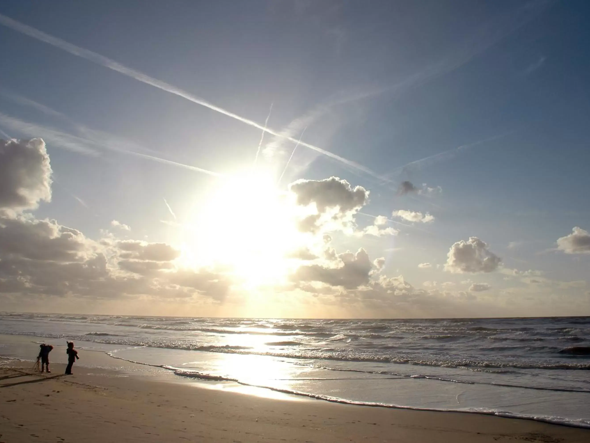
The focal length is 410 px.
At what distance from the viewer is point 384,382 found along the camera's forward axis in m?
18.9

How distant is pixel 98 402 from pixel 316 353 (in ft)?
66.9

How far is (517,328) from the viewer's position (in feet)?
186

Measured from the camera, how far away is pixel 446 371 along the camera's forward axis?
860 inches

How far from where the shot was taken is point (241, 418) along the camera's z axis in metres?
11.9

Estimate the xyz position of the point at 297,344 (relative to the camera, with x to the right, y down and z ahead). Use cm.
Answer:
(26, 1283, 4255)

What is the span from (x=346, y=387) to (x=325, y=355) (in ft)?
40.5

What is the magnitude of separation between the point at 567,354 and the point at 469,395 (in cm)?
1902

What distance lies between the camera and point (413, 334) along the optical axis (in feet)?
158

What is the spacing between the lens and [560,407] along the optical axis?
1363 cm

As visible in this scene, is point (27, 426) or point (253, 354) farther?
point (253, 354)

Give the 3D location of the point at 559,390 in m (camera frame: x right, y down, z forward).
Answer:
(10.89, 6.98, 16.53)

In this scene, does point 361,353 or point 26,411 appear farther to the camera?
point 361,353

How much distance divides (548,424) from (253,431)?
8402 mm

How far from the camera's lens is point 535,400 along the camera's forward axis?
579 inches

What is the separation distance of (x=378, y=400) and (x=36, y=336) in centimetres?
4386

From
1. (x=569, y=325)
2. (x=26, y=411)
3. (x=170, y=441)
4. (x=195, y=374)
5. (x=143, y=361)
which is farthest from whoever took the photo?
(x=569, y=325)

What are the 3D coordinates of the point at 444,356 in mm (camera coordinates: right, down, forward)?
(10486, 9461, 28246)

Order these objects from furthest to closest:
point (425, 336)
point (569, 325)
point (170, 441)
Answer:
point (569, 325), point (425, 336), point (170, 441)

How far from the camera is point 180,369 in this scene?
22.5 metres

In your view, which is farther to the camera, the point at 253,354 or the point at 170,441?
the point at 253,354

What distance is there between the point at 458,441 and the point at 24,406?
11960mm

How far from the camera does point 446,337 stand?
42.7 m
